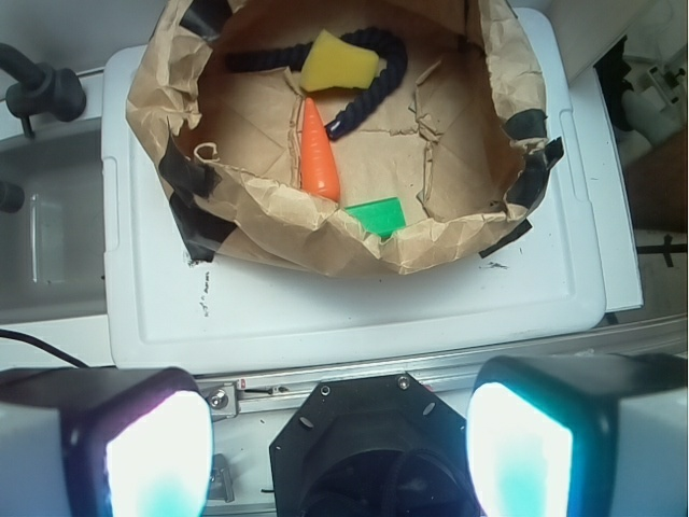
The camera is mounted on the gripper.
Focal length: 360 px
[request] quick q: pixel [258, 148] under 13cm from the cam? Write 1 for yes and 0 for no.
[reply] 0
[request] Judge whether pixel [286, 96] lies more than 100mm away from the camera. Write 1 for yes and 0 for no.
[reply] 1
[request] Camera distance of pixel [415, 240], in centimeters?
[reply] 19.7
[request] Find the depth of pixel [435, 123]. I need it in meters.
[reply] 0.297
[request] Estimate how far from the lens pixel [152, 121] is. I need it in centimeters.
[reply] 18.9
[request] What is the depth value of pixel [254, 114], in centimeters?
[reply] 29.9
